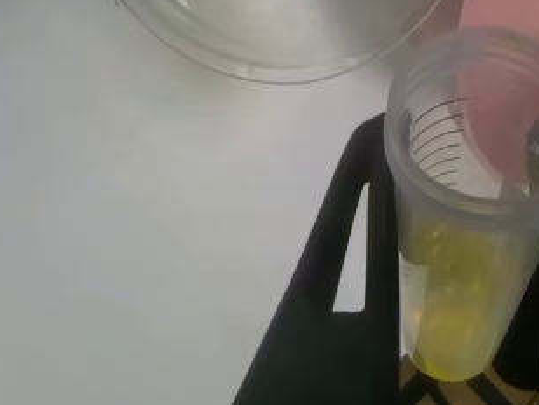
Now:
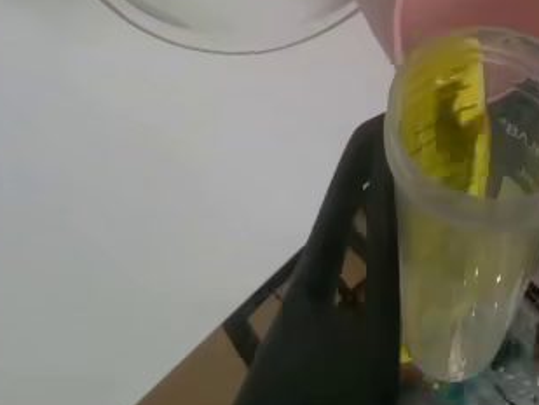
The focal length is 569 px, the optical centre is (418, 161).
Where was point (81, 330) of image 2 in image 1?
out of view
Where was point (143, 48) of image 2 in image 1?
[239, 135]
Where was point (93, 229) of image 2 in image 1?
[192, 314]
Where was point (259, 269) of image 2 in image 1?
hidden
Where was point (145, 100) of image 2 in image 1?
[241, 185]
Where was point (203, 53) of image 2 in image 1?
[293, 141]
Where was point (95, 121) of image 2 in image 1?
[196, 204]
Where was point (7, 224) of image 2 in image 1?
[116, 302]
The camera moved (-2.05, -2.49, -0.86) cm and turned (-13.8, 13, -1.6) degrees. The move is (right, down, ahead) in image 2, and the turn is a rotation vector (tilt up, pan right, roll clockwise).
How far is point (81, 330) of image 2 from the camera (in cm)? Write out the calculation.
Match in image 1: out of view, so can't triangulate
Depth: about 30.4 cm
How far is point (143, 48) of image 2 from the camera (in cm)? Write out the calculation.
Match in image 1: (239, 135)
Lens distortion: small
Corrected for the turn = (239, 135) rotated by (13.8, -13, 1.6) degrees = (73, -26)
Parallax in y = -26 - 48 = -74 px
Pixels from centre = -26 - 161 = -187 px
Depth = (focal length * move down - pixels from centre * move ahead) / parallax = (569 * (-2.49) - (-187) * (-0.86)) / (-74) = (-1416.81 - 160.82) / (-74) = -1577.63 / (-74) = 21.3 cm
